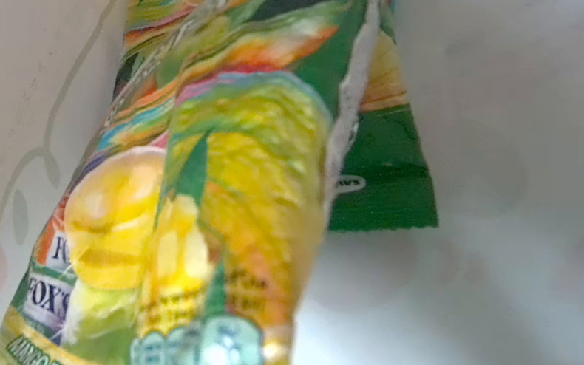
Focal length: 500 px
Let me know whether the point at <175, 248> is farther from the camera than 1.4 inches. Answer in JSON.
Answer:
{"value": true}
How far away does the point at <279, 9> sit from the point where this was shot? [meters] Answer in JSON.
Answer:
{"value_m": 0.113}
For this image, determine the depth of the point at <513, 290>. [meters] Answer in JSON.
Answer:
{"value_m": 0.230}
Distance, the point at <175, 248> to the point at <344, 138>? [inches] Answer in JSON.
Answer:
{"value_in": 1.6}
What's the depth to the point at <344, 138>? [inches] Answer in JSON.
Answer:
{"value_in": 4.1}
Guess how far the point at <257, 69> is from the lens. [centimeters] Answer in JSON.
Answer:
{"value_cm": 10.0}
